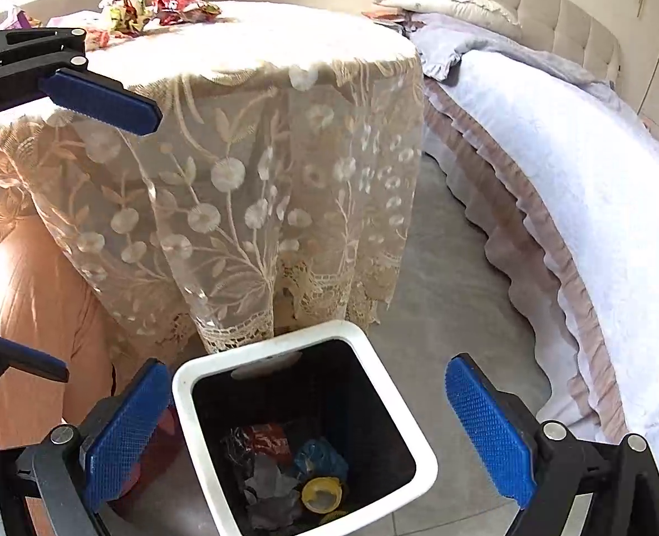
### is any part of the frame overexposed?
Yes, the tabletop and the bed cover look washed out by bright light.

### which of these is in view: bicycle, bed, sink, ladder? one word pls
Bed

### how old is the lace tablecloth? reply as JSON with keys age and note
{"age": null, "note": "can't tell the age from a photo"}

### From where the camera stands, is the white trash bin at pixel [198, 437] or pixel [203, 144] closer?
pixel [203, 144]

### What is the true 3D distance from the point at pixel [321, 493] to the round table at pixel [254, 125], in mm?
462 mm

### What distance is the round table at pixel [254, 125] from the camera at, in mm?
205 mm

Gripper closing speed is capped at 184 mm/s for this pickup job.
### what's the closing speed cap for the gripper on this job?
184 mm/s

### What depth would a depth sensor at the camera report for pixel [255, 424], in mm?
483 mm

